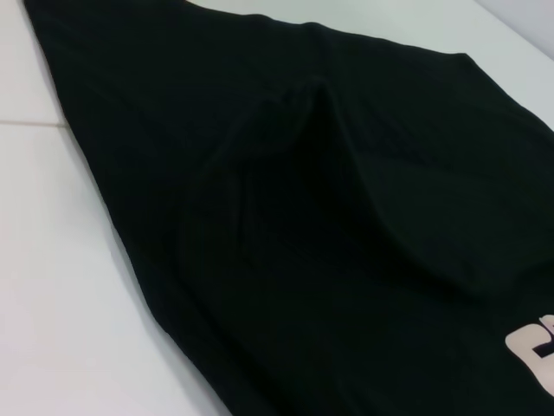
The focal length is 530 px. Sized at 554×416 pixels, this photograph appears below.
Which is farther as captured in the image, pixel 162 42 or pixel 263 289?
pixel 162 42

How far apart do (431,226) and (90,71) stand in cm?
23.8

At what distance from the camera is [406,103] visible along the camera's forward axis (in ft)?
1.589

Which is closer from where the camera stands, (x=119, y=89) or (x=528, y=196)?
(x=119, y=89)

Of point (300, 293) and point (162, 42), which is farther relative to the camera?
point (162, 42)

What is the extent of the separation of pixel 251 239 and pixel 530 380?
0.160 metres

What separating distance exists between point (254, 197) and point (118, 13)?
0.657ft

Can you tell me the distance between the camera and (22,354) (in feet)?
0.617

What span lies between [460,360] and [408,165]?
6.83 inches

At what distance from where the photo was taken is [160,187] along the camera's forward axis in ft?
0.905

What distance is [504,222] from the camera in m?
0.393

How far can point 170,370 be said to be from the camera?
0.206m

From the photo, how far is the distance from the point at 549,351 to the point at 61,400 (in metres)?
0.250

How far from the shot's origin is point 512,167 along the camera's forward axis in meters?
0.472

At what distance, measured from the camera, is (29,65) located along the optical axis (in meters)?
0.314

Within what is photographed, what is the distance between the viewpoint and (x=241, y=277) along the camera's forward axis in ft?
0.825

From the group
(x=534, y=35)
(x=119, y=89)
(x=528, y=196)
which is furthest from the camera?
(x=534, y=35)

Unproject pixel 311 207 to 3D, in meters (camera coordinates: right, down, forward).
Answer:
(0.024, -0.002, 0.310)

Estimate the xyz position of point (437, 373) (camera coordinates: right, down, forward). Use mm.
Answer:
(79, 78, 254)

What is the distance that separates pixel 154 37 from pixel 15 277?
0.238m

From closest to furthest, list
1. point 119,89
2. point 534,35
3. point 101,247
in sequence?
point 101,247
point 119,89
point 534,35

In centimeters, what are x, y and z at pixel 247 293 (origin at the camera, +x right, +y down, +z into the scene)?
(-1.1, 3.9, 24.5)

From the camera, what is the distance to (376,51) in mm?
556
